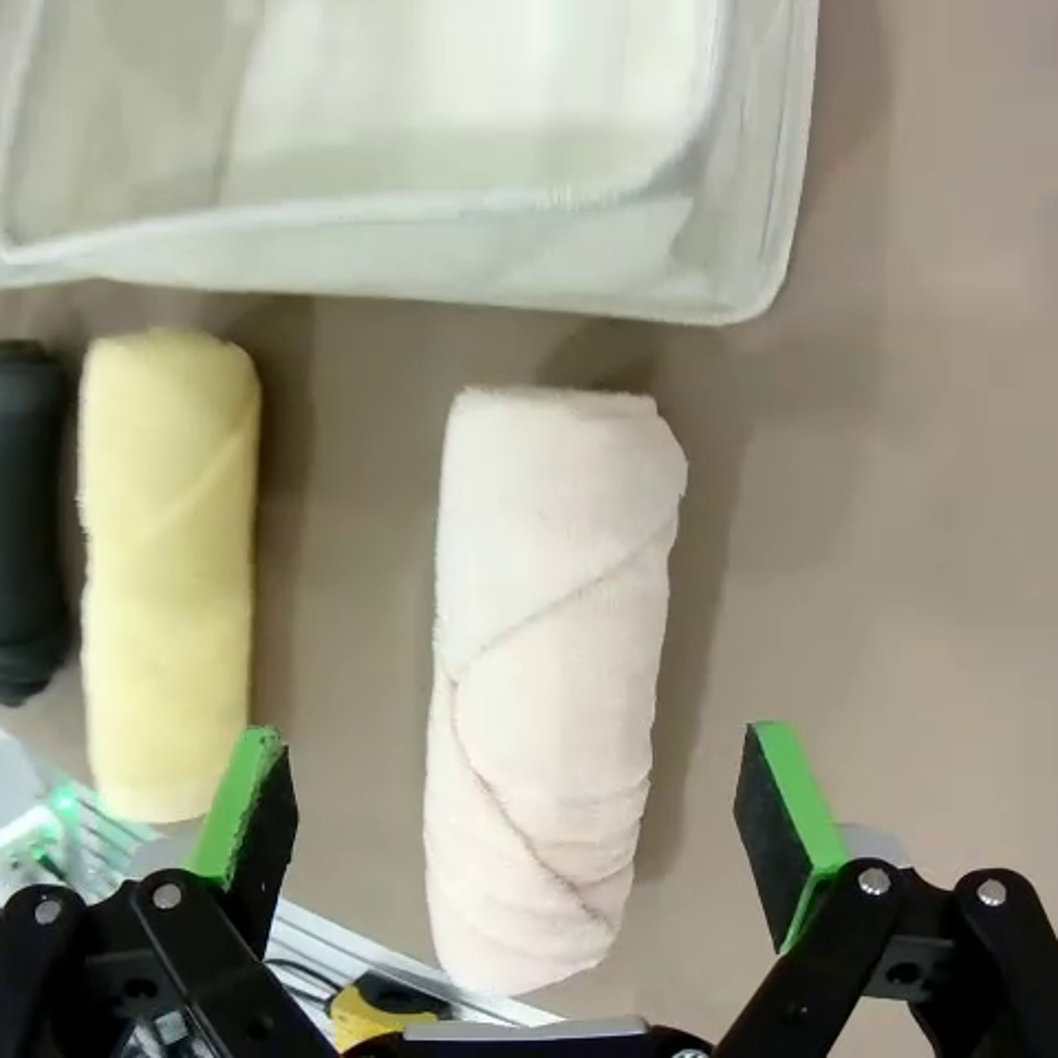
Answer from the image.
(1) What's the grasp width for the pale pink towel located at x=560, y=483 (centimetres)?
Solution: Just about 6.9 cm.
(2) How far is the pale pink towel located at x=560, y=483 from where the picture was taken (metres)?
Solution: It's 0.219 m away.
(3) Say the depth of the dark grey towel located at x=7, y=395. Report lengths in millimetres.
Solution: Estimated at 349 mm.
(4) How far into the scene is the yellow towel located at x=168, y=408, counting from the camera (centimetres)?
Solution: 28.7 cm, roughly.
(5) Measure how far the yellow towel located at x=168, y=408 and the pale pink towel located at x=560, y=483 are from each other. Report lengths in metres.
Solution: It comes to 0.168 m.
